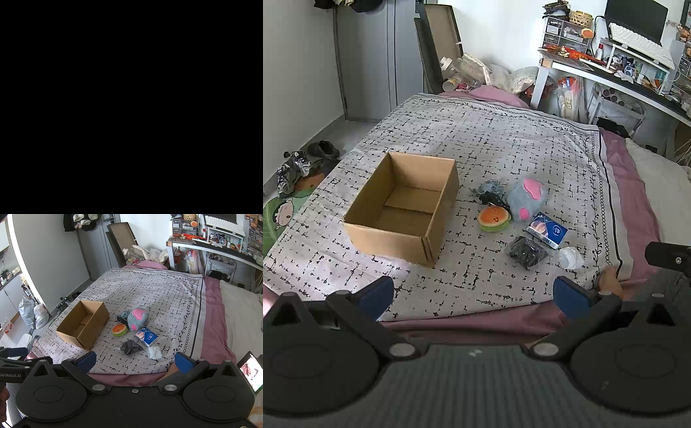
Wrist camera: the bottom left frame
Work out how far the patterned bedspread at (148, 288) is from the crumpled white tissue at (154, 352). Use a full sentence. The estimated distance from the crumpled white tissue at (154, 352) to the patterned bedspread at (148, 288) is 42.9 centimeters.
I'd like the distance from the camera to the crumpled white tissue at (154, 352). Use a full sentence. The crumpled white tissue at (154, 352) lies at roughly 38.3 centimeters from the camera.
Range to the patterned bedspread at (148, 288)? Use a full sentence. The picture puts the patterned bedspread at (148, 288) at a depth of 69.4 centimeters.
Depth estimate for the point at (59, 322), please. Tell me briefly. The point at (59, 322) is at a depth of 60.2 centimeters.
What's the 3D distance the point at (109, 222) to the point at (186, 233)? Use a full sentence. The direct distance between the point at (109, 222) and the point at (186, 233) works out to 92.8 centimeters.
Of the point at (202, 334) and the point at (186, 233), which is a longer way from the camera? Use a full sentence. Measured from the camera, the farther of the point at (202, 334) and the point at (186, 233) is the point at (186, 233).
Could you work out the distance between the point at (59, 322) and the point at (160, 373)? Use a full sentence. distance from the point at (59, 322) to the point at (160, 373) is roughly 58.7 centimeters
Judge whether the point at (118, 333) lies more than 100 centimeters away from the camera. nope
